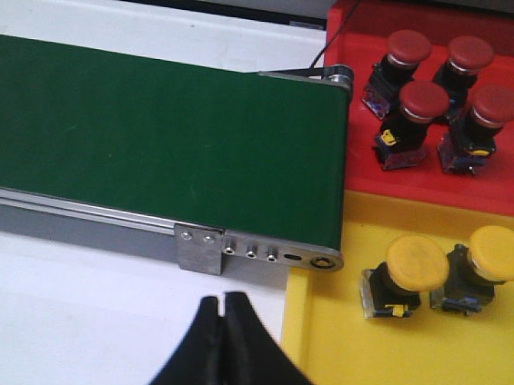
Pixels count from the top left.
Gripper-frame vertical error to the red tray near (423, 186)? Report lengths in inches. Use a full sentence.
For the arm to point straight at the red tray near (423, 186), its up/down shift in the gripper frame is 2.0 inches down.

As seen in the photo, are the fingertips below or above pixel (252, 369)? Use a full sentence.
In the photo, the fingertips are above pixel (252, 369).

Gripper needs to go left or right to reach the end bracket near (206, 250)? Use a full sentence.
From the hand's current position, the end bracket near (206, 250) is to the left.

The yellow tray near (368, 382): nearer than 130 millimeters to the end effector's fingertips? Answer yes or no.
No.

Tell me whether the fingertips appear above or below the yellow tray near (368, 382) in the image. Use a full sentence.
The fingertips appear above the yellow tray near (368, 382) in the image.

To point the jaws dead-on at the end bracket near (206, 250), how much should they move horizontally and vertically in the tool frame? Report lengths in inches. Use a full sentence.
To line the gripper up with the end bracket near (206, 250) in its own frame, it should move 0.6 inches left and 2.7 inches down.

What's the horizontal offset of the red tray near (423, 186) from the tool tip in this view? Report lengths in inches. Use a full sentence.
The left/right displacement of the red tray near (423, 186) relative to the tool tip is 6.9 inches right.

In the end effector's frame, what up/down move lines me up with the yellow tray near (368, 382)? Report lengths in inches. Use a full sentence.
For the arm to point straight at the yellow tray near (368, 382), its up/down shift in the gripper's frame is 6.0 inches down.

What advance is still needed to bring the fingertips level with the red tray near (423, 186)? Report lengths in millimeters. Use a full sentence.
Measured along the approach axis, the fingertips are short of the red tray near (423, 186) by 283 millimeters.

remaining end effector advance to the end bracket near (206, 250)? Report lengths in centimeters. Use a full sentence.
The forward offset of the end bracket near (206, 250) from the gripper's fingertips along the tool axis is 18.9 centimeters.

